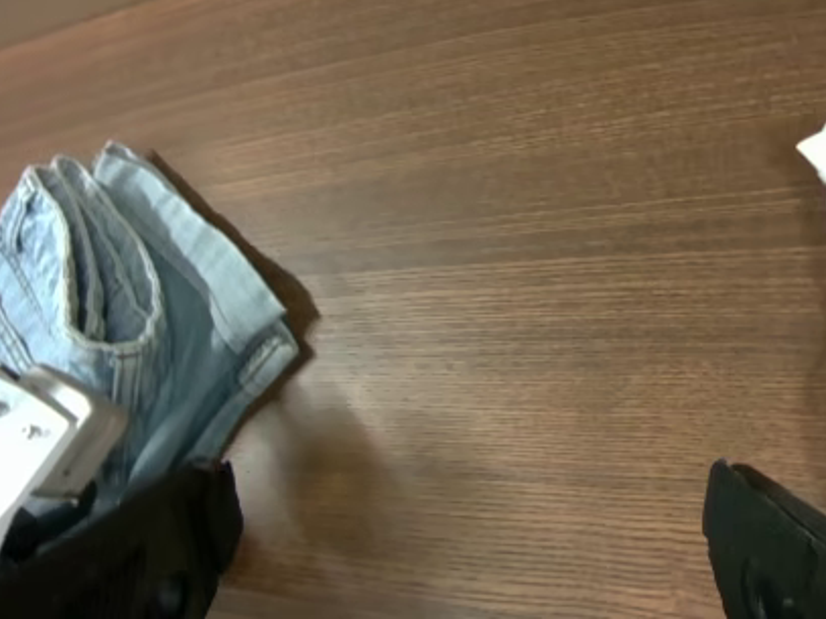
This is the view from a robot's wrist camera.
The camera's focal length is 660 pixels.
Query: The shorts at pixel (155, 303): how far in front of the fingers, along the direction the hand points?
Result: 23.2 cm forward.
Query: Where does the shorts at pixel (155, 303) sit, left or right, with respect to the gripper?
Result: Pretty sure it's left.
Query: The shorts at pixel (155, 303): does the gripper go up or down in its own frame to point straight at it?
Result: Move down.
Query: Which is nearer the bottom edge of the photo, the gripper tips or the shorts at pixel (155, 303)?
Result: The gripper tips are nearer the bottom of the photo than the shorts at pixel (155, 303).
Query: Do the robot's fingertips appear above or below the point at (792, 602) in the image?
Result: The robot's fingertips appear above the point at (792, 602) in the image.
